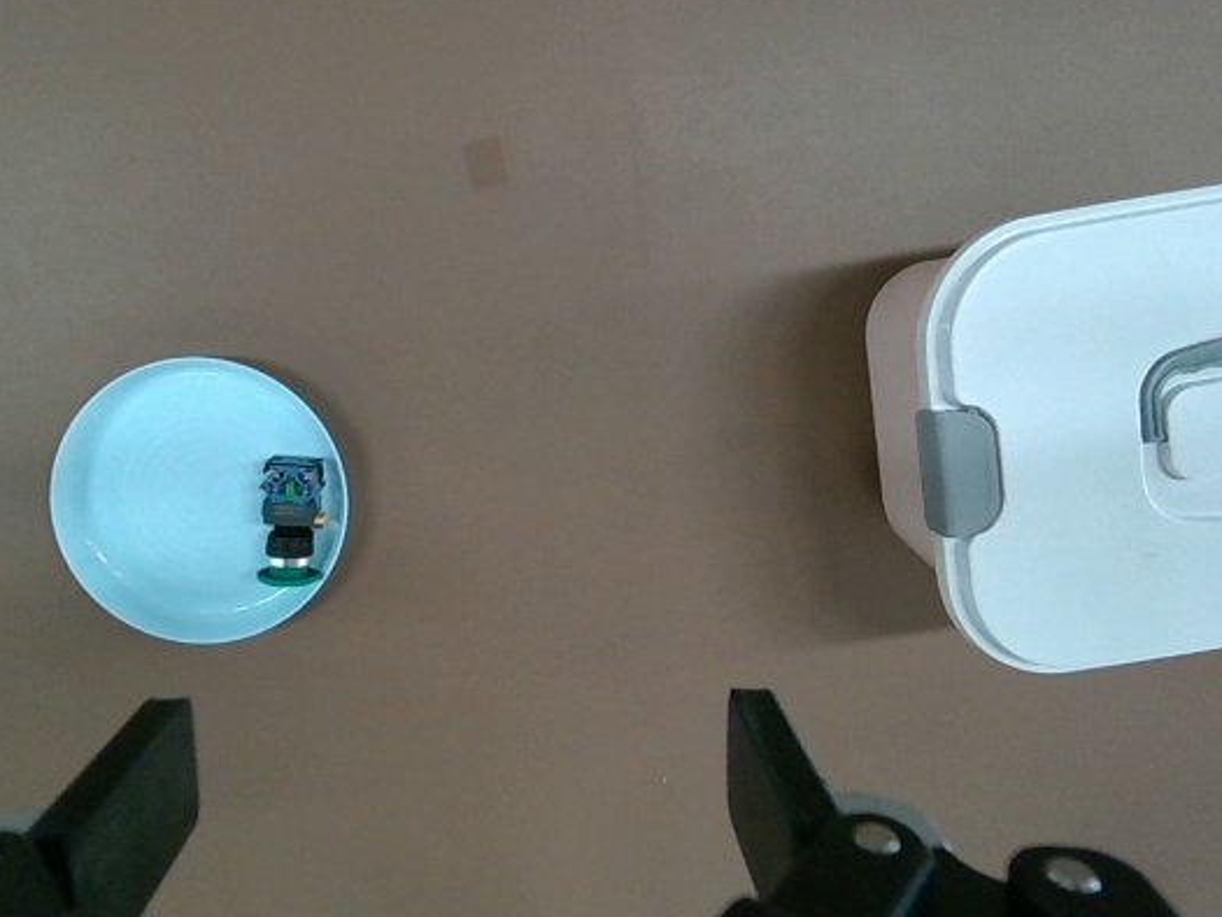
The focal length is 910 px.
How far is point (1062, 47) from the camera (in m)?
0.58
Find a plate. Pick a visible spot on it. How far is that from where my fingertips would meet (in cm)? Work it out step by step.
Where the fingertips would meet: pixel (467, 709), depth ≈ 16.4 cm
Plate: pixel (157, 473), depth ≈ 58.0 cm
Ahead = object depth - fingertip depth = 58.0 - 16.4 = 41.6 cm
Right of the fingertips ≈ -22.7 cm
Down from the fingertips ≈ 0.6 cm
Total distance = sqrt(ahead^2 + right^2 + down^2) = sqrt(41.6^2 + (-22.7)^2 + 0.6^2) = 47.4 cm
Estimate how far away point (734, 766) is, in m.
0.14
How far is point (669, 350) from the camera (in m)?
0.59
